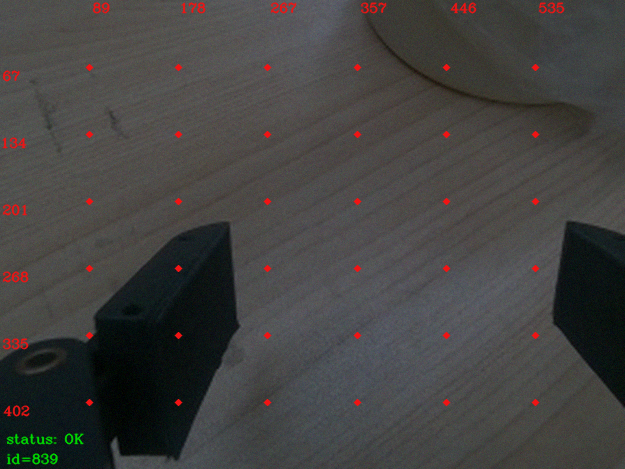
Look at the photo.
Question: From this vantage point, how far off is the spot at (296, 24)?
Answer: 20.9 cm

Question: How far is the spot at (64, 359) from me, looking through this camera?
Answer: 6.8 cm

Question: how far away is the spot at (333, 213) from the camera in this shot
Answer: 15.8 cm

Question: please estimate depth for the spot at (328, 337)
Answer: 13.7 cm

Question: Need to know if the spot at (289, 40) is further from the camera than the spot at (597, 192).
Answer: yes

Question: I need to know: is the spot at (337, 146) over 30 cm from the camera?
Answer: no

